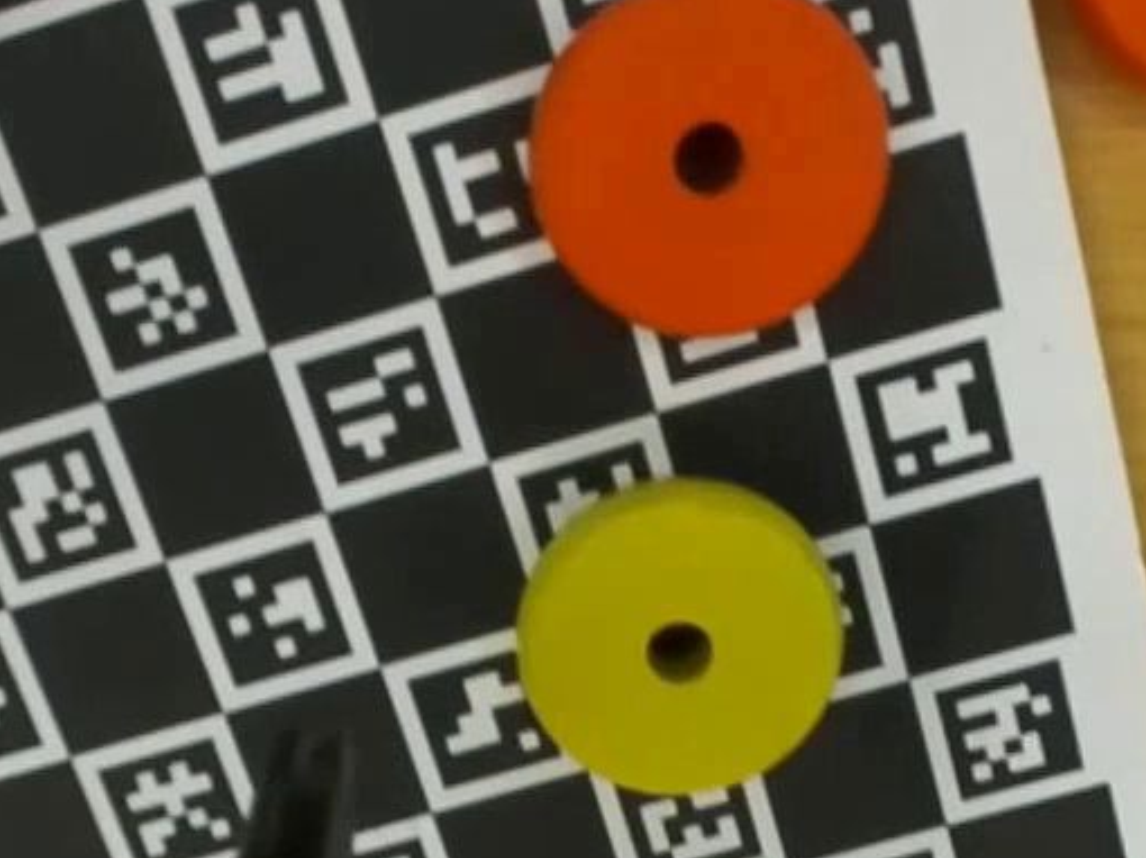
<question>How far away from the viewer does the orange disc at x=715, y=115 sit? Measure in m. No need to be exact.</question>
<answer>From where the picture was taken, the orange disc at x=715, y=115 is about 0.17 m away.</answer>
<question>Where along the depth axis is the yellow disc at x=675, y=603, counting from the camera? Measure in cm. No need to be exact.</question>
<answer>The z-distance from the camera to the yellow disc at x=675, y=603 is 18 cm.</answer>
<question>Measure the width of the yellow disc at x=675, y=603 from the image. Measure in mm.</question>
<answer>The yellow disc at x=675, y=603 measures 36 mm across.</answer>
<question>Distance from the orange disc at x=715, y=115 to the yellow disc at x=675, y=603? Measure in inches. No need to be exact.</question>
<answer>The estimated distance from the orange disc at x=715, y=115 to the yellow disc at x=675, y=603 is 2 in.</answer>
